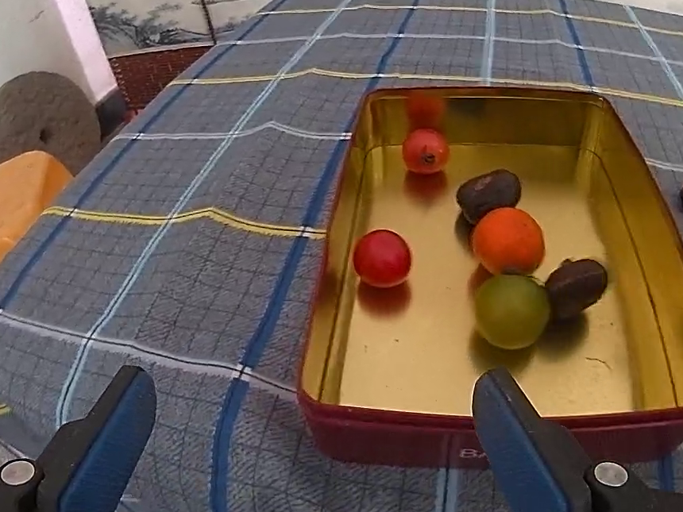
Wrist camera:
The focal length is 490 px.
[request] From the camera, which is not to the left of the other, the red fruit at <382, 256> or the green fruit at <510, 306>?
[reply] The green fruit
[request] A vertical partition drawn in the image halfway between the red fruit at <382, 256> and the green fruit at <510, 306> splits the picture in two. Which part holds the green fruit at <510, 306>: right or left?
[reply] Right
